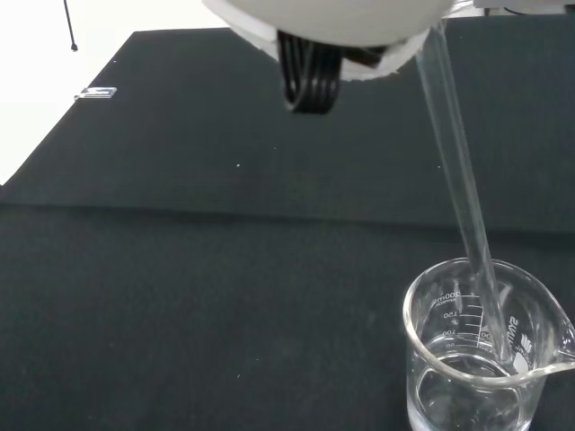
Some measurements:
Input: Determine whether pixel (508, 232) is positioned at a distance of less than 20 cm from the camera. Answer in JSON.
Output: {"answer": false}
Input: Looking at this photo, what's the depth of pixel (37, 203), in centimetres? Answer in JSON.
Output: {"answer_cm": 50.8}
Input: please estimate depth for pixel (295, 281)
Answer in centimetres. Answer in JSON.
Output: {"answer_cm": 40.1}
